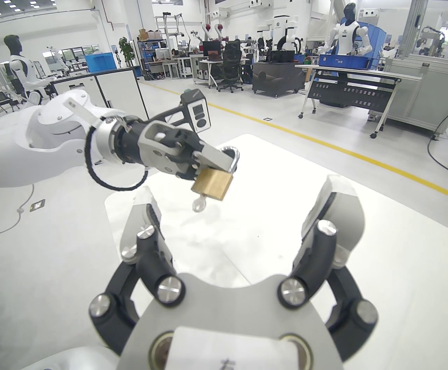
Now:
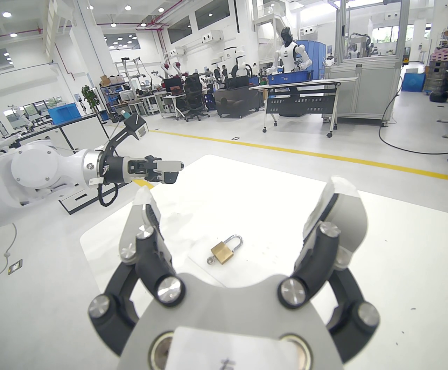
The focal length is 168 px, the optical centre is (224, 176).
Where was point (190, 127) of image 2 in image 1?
[221, 98]
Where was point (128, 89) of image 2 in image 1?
[165, 47]
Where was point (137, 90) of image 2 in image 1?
[173, 50]
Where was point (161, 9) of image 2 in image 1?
out of view
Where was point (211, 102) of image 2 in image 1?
[248, 75]
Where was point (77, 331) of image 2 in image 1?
[87, 276]
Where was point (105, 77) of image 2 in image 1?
[143, 31]
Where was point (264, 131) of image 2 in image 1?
[300, 116]
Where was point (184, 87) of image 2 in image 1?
[223, 53]
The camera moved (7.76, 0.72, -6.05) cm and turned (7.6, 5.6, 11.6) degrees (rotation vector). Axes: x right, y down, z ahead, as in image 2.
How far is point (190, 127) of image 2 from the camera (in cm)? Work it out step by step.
Same point in image 1: (221, 98)
Lens distortion: small
With the camera's turn undone = (221, 98) rotated by (-7.6, -5.6, -11.6) degrees = (192, 127)
Shift in x = 192 - 190 = 2 px, too small to triangulate
Depth: about 457.2 cm
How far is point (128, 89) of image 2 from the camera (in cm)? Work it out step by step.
Same point in image 1: (165, 47)
Lens distortion: too large to triangulate
Depth: about 575.6 cm
